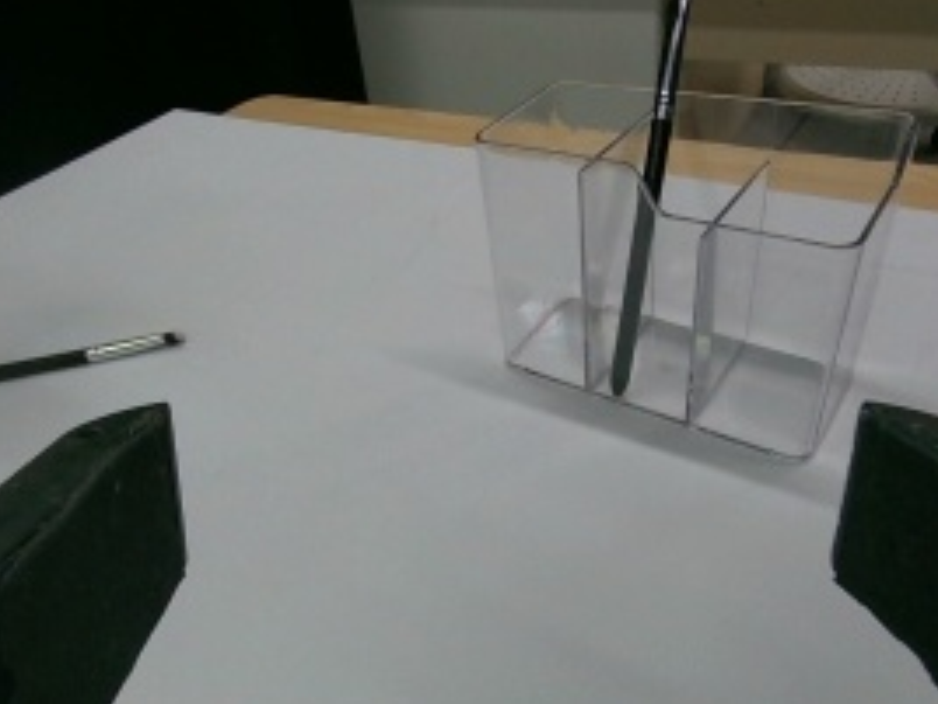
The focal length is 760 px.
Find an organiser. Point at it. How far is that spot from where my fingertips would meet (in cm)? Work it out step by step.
Where the fingertips would meet: pixel (499, 432), depth ≈ 11.2 cm
Organiser: pixel (771, 208), depth ≈ 27.2 cm
Ahead = object depth − fingertip depth = 27.2 − 11.2 = 16.0 cm
Right of the fingertips ≈ 11.0 cm
Down from the fingertips ≈ -7.1 cm
Distance = √(ahead² + right² + down²) = √(16.0² + 11.0² + (-7.1)²) = 20.7 cm
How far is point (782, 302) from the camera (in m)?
0.226
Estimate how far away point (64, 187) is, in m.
0.572
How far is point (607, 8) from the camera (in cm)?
142.7
